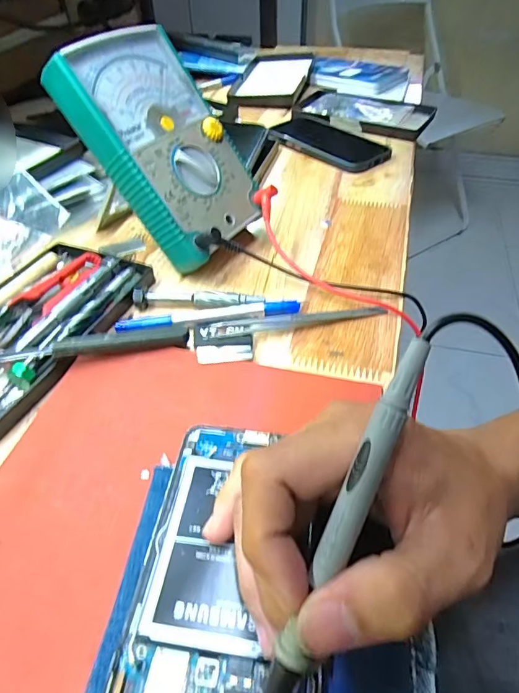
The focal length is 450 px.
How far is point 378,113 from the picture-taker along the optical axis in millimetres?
620

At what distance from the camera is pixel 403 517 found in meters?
0.16

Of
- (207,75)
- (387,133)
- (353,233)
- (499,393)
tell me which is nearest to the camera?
(353,233)

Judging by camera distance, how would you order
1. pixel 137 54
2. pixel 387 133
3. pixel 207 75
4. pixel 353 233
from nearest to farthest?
1. pixel 137 54
2. pixel 353 233
3. pixel 387 133
4. pixel 207 75

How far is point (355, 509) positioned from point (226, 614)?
0.08 meters

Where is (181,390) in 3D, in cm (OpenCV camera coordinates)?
(-4.8, 2.7, 27.8)

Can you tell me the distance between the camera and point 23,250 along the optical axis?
371mm

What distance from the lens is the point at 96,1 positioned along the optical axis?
78.5cm

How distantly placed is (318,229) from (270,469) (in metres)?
0.32

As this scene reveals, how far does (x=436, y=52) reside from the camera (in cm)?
167.3

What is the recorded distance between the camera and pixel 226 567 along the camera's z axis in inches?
7.51

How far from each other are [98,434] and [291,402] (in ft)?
0.37

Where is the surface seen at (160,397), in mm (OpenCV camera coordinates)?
(-60, 31, 274)

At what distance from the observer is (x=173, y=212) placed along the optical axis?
33.8 centimetres

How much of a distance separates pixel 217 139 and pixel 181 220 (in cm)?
8.7

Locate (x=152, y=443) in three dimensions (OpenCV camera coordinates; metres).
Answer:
(-0.059, 0.054, 0.250)

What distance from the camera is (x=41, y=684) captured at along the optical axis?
0.17m

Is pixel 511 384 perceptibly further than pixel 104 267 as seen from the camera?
Yes

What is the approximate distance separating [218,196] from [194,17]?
216.2 centimetres

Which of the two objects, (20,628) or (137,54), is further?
(137,54)

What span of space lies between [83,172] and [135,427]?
29.1 centimetres

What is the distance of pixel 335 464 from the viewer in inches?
5.78

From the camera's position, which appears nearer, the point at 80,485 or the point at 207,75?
the point at 80,485
